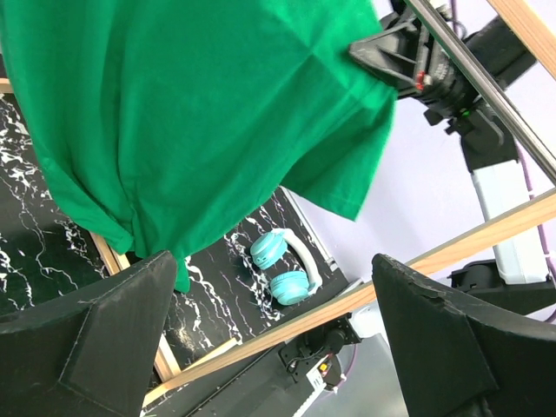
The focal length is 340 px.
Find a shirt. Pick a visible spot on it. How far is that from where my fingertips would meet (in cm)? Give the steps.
Where the fingertips would meet: at (274, 255), depth ~ 14.9 cm
Shirt: at (201, 114), depth ~ 35.0 cm
Forward = object depth - fingertip depth = 35.0 - 14.9 = 20.1 cm
Right of the fingertips ~ -7.9 cm
Down from the fingertips ~ -12.0 cm
Total distance = sqrt(forward**2 + right**2 + down**2) = sqrt(20.1**2 + (-7.9)**2 + (-12.0)**2) = 24.7 cm
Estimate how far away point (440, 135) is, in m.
0.80
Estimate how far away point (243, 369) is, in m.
0.62
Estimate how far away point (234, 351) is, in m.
0.39
